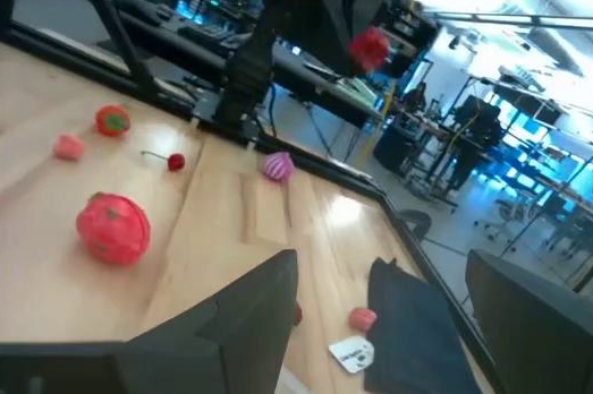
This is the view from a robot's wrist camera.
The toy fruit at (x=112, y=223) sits 29.1cm from the camera.
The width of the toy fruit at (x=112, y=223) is 5.7cm.
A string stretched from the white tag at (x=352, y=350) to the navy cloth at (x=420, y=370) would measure 7.4cm.
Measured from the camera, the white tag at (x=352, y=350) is 36.3cm away.
